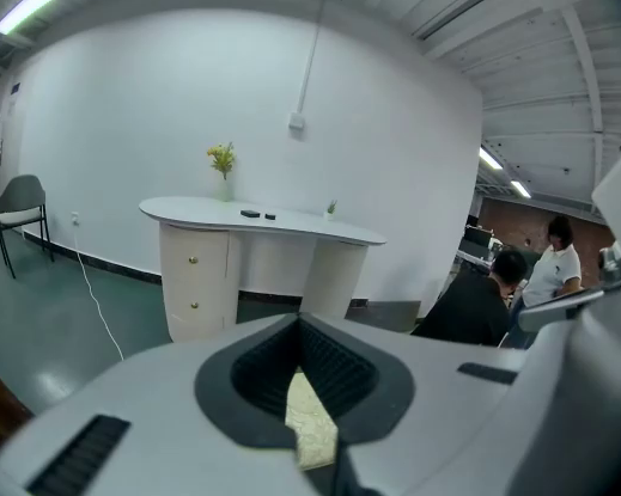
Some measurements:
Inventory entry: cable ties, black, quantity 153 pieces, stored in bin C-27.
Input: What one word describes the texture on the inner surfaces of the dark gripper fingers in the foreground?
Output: Ridged
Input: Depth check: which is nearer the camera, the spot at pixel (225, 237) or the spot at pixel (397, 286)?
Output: spot at pixel (225, 237)
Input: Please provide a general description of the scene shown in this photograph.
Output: The photograph shows an indoor space with a green floor, in which a pale table with a curved top stands against a white wall. A vase of yellow flowers and a few small items rest on the table, and a chair stands at the far left. Two people are visible in the background on the right, and part of a gripper occupies the foreground.
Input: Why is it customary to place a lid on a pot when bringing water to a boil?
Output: A lid retains heat and steam, so the water boils sooner.
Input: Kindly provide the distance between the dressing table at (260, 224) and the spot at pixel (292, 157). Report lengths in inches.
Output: 23.5
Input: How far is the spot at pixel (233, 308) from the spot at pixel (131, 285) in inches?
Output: 36.9
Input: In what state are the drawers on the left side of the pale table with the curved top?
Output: Closed
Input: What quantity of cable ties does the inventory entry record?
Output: The inventory entry records 153 pieces.
